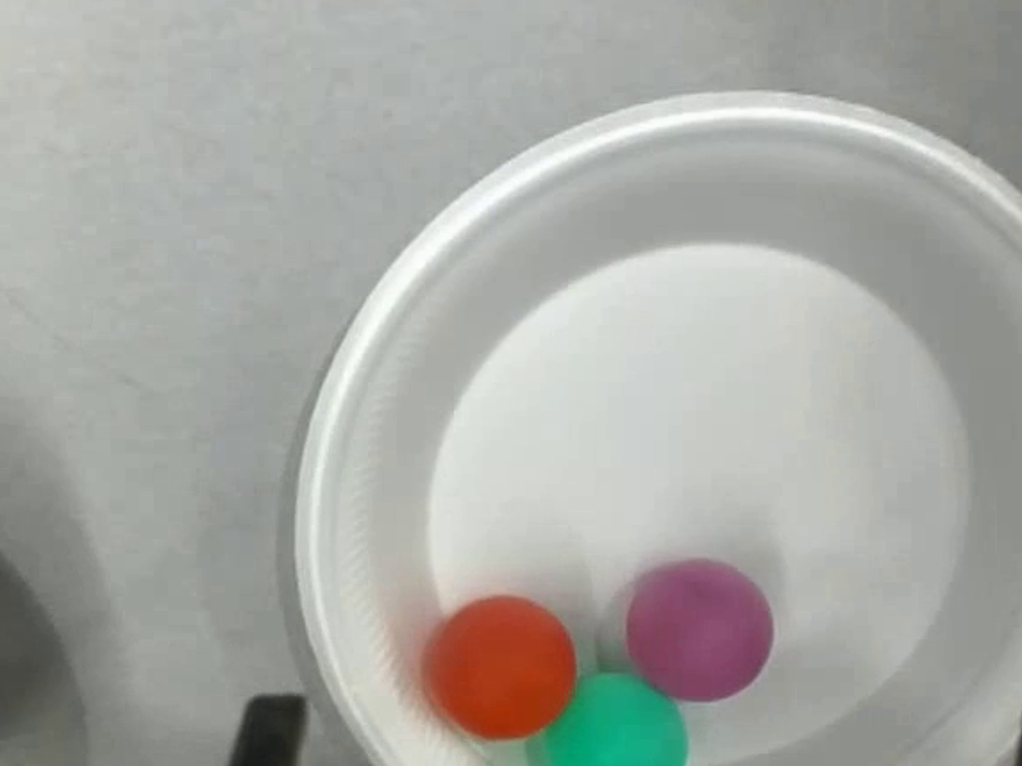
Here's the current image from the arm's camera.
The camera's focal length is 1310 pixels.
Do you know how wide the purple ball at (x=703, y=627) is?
3.8 centimetres

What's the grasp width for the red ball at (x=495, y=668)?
4.1 centimetres

